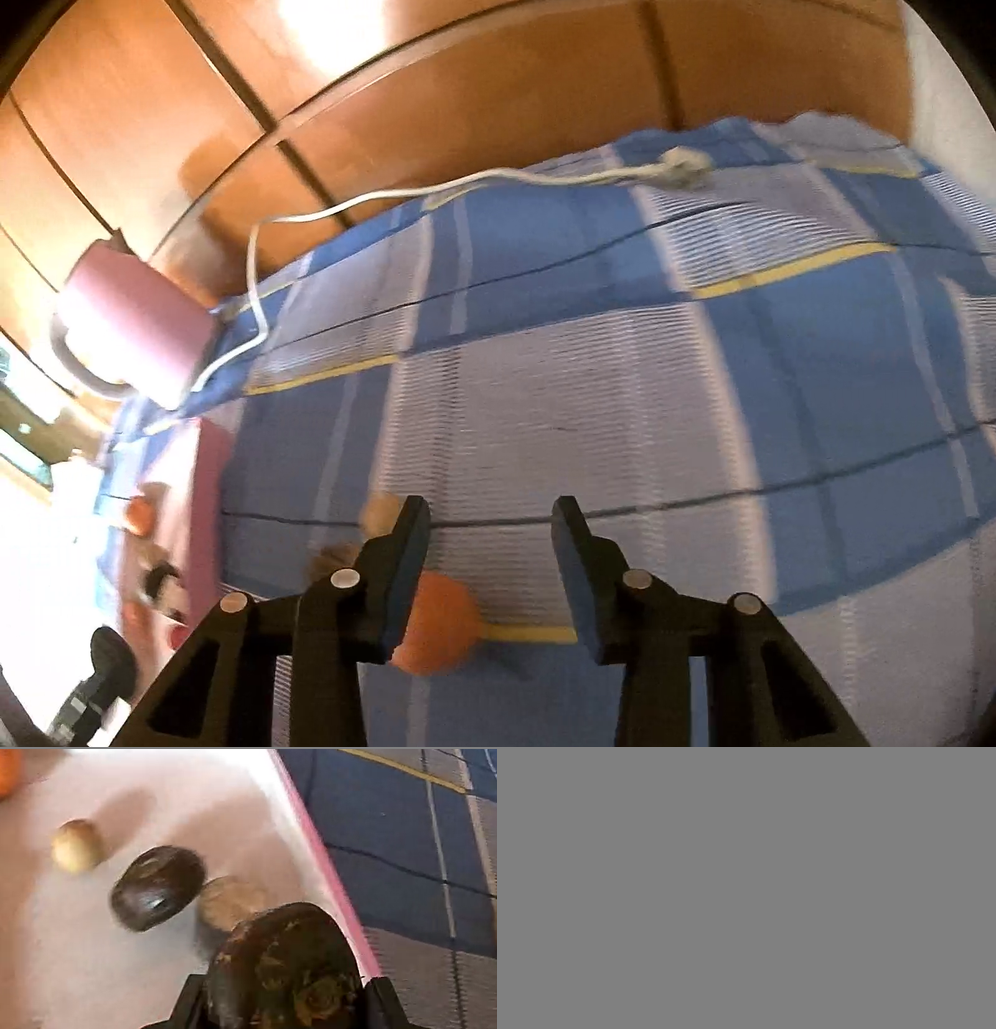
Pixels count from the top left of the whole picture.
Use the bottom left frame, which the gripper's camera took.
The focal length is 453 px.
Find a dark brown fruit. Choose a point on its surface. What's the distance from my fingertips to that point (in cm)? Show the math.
Where the fingertips would meet: at (285, 985), depth ≈ 13.1 cm
Dark brown fruit: at (284, 1004), depth ≈ 9.6 cm
Ahead = object depth - fingertip depth = 9.6 - 13.1 = -3.5 cm
Right of the fingertips ≈ 0.0 cm
Down from the fingertips ≈ -0.5 cm
Distance = sqrt(ahead^2 + right^2 + down^2) = sqrt((-3.5)^2 + 0.0^2 + (-0.5)^2) = 3.5 cm
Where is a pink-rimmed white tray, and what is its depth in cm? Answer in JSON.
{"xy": [284, 788], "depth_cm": 24.4}
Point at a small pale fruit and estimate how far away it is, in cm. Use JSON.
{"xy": [78, 846], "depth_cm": 19.7}
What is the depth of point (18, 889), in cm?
19.5
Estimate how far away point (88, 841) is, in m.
0.199
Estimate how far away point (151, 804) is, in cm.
25.0
